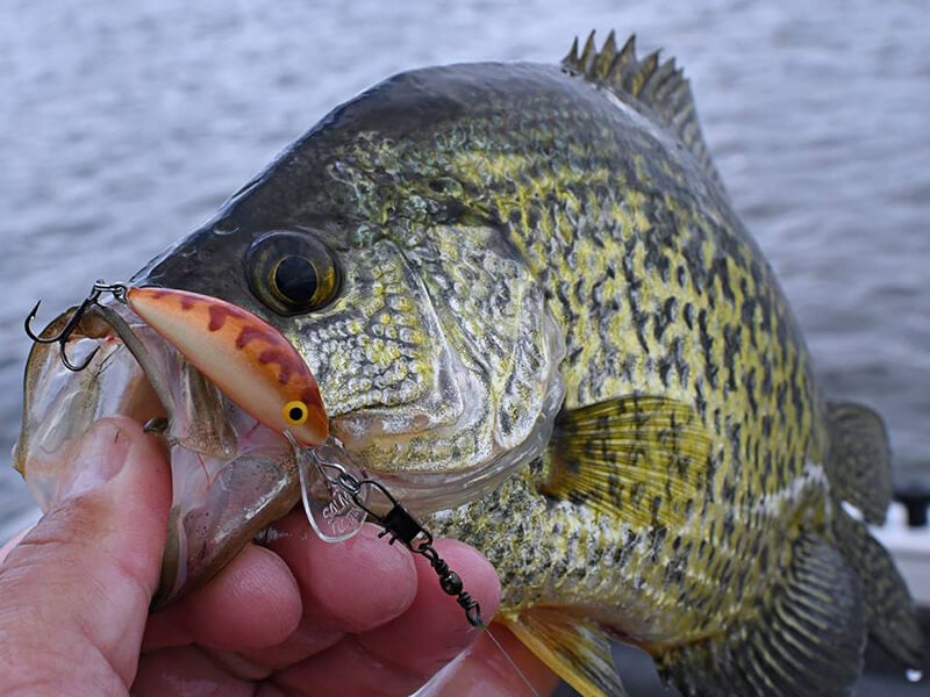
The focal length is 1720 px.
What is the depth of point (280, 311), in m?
0.297
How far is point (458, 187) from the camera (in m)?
0.330
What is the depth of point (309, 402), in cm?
28.0
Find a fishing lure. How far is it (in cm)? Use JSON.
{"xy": [269, 402], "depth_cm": 27.7}
